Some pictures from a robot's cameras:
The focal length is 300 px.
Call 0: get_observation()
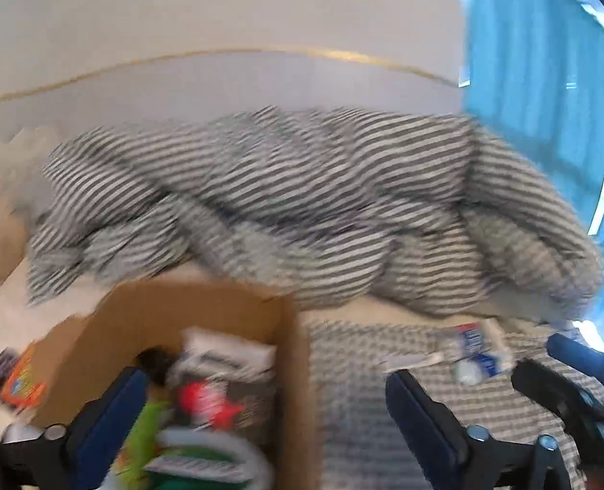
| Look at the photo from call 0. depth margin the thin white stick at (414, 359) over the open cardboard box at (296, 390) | 20.1 cm |
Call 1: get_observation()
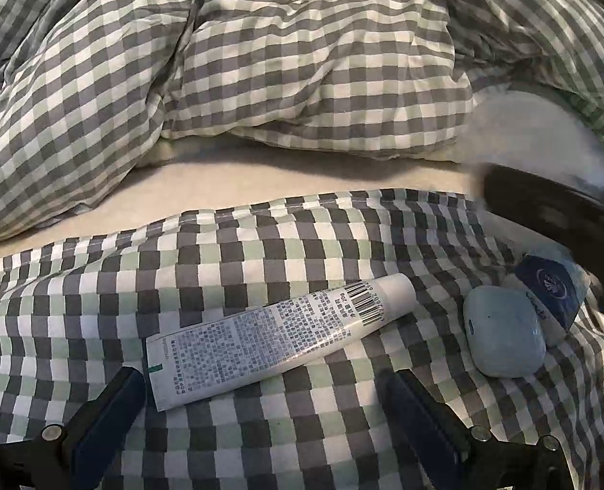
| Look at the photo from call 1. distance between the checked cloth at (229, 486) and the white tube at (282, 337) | 5.9 cm |
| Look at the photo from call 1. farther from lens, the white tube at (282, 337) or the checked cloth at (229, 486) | the white tube |
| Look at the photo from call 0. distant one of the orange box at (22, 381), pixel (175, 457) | the orange box at (22, 381) |
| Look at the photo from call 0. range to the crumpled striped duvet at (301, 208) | 51.3 cm |
